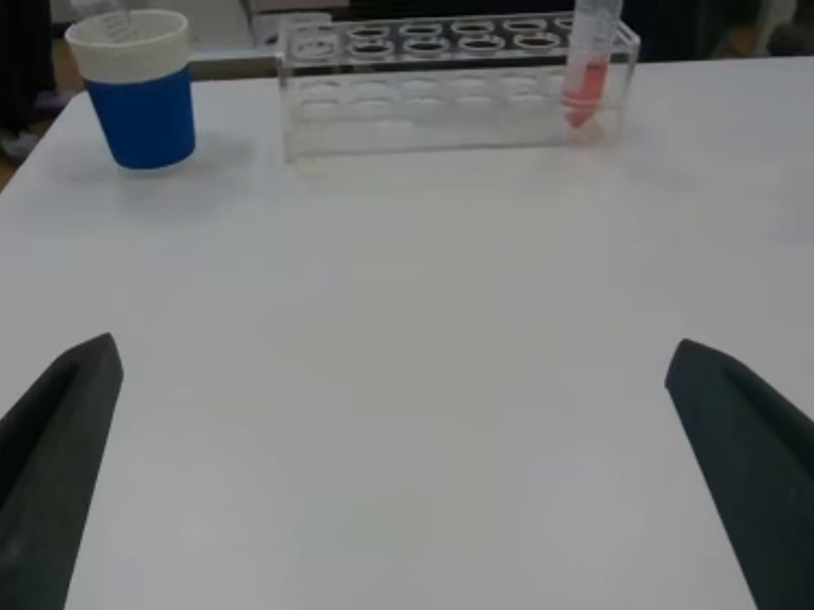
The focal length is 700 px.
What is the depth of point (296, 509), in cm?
27.6
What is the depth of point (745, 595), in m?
0.240
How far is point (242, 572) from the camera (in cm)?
25.6
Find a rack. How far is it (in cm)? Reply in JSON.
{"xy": [452, 83], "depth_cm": 49.5}
